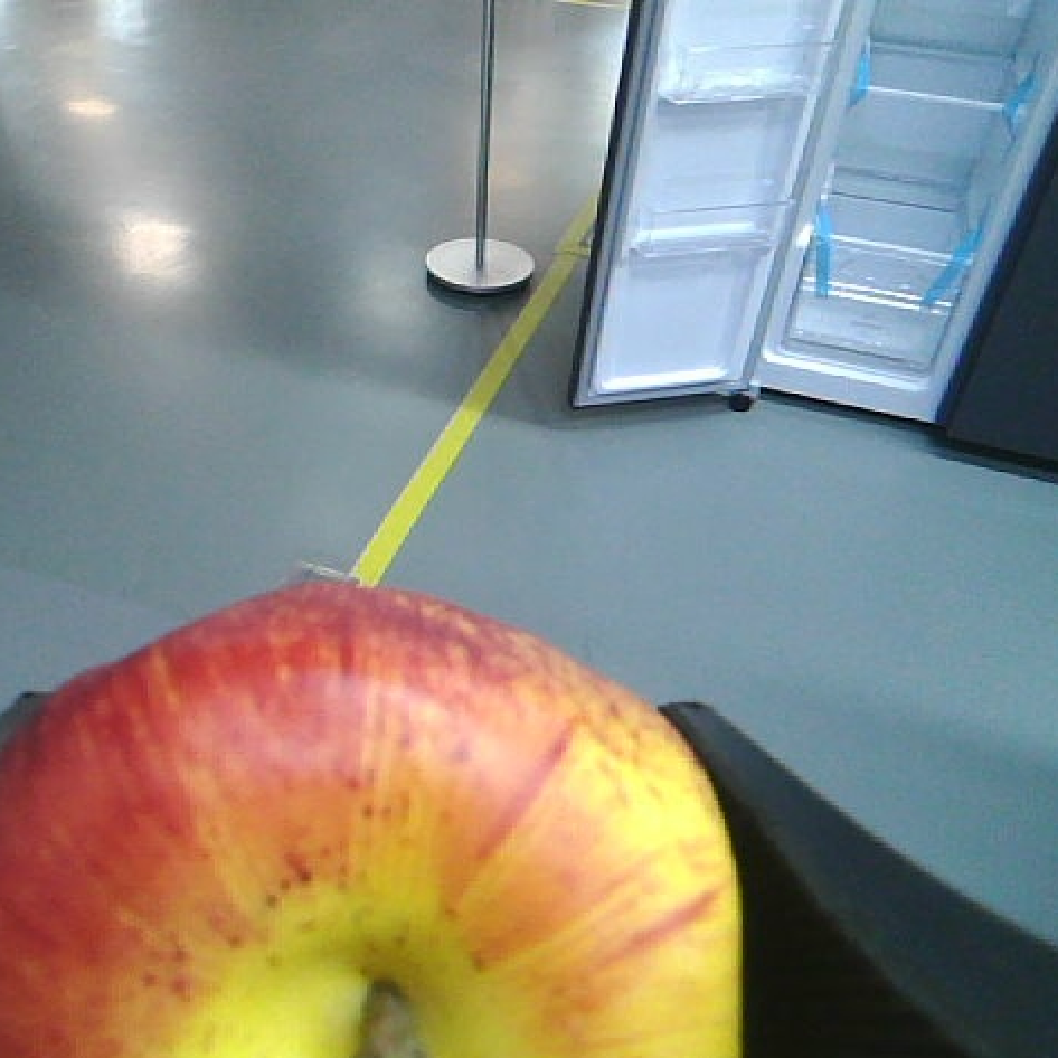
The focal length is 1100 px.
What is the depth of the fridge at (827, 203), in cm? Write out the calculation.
True size ≈ 74.4 cm
Edges: (602, 193), (1022, 212)
Apparent size = √((1022 - 602)² + (212 - 193)²) = 420 px
Distance from the camera = focal length · true size / apparent size = 1100 · 74.4 / 420 = 194.9 cm
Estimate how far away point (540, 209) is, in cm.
313.5
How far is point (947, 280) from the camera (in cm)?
210.4
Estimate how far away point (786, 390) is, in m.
2.325
